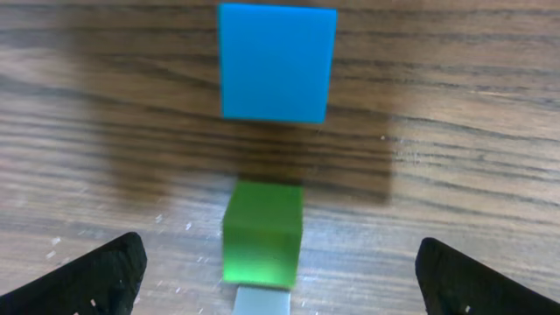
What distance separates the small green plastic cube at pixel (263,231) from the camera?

It's roughly 9.1 centimeters from the lens.

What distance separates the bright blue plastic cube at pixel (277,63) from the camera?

It's roughly 6.9 centimeters from the lens.

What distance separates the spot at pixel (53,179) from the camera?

It's roughly 11.9 centimeters from the lens.

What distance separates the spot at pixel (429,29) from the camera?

It's roughly 8.8 centimeters from the lens.

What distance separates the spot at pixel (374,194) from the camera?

It's roughly 11.5 centimeters from the lens.

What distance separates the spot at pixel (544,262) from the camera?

It's roughly 12.6 centimeters from the lens.

